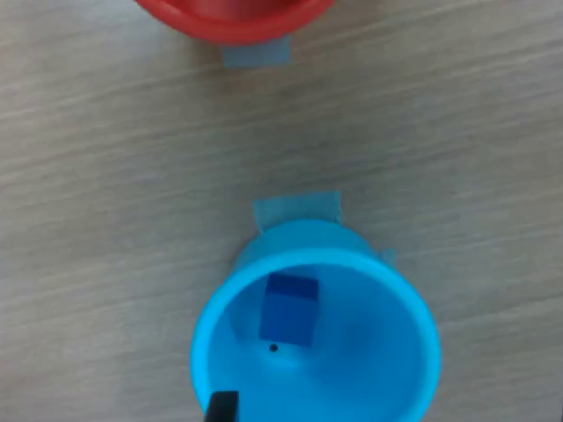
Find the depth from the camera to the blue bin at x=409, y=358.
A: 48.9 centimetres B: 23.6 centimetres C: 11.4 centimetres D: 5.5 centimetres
B

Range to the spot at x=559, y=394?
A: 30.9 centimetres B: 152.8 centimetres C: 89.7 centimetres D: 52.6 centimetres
A

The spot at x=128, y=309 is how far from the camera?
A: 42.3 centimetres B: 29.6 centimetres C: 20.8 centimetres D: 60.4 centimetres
B

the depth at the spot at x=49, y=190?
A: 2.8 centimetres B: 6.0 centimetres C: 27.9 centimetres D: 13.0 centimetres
C

